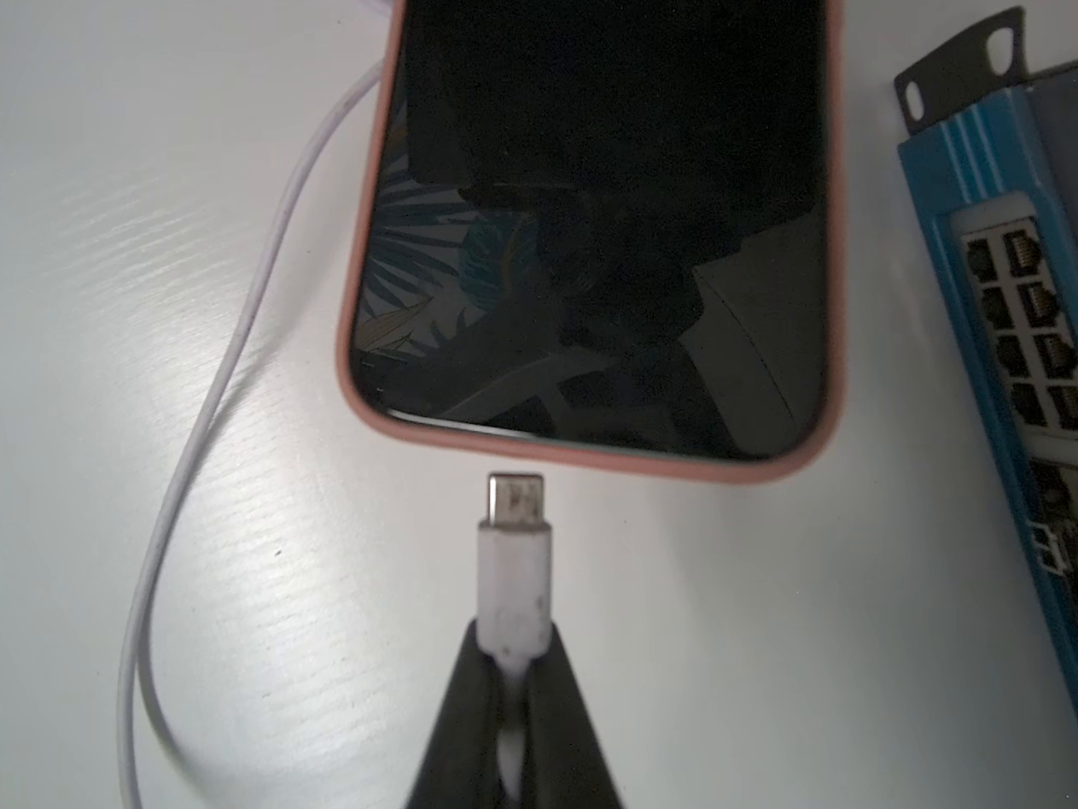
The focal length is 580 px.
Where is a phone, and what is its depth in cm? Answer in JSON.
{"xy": [593, 286], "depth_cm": 8.2}
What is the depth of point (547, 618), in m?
0.078
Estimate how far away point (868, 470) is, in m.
0.186
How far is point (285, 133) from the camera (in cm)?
19.3
